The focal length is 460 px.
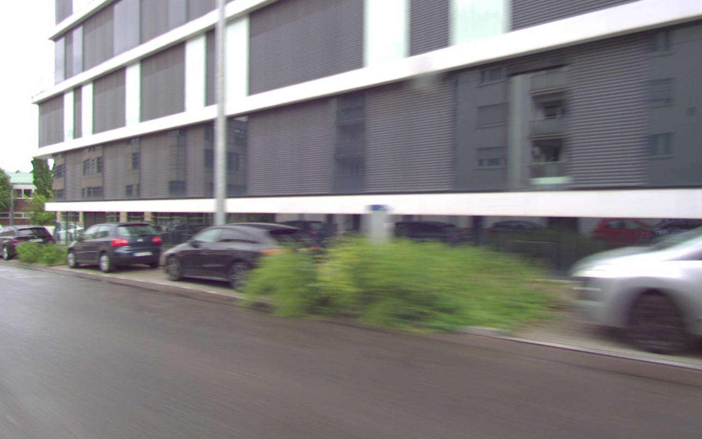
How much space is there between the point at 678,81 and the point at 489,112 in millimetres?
3565

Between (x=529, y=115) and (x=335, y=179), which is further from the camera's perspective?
(x=335, y=179)

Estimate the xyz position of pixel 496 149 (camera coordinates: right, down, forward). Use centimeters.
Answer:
(346, -163, 1130)

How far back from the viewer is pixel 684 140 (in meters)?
9.20

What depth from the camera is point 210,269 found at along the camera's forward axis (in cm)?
1013

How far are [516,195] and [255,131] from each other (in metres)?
9.63

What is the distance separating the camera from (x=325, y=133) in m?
14.5

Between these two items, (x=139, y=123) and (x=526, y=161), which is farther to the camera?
(x=139, y=123)

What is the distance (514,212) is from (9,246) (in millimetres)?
19645

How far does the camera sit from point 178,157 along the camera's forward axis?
19646 millimetres

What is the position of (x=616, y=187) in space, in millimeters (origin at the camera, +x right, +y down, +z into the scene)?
(5304, -623, 9695)

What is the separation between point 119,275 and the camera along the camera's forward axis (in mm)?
12846

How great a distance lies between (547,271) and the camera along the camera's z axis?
7.60 meters

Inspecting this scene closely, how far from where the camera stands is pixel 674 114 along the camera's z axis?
30.3ft

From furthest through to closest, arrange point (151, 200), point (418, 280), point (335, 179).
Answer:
1. point (151, 200)
2. point (335, 179)
3. point (418, 280)

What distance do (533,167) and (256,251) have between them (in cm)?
655

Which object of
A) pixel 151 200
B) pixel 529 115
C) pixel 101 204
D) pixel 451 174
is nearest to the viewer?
pixel 451 174

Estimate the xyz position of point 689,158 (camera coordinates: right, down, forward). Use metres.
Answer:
(6.32, -1.10, 9.15)

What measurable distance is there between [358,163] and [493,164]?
4.05 m

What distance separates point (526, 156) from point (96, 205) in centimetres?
2199

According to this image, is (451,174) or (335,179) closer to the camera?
(451,174)

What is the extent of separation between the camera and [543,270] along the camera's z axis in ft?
25.7

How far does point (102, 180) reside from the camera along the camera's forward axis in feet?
78.9
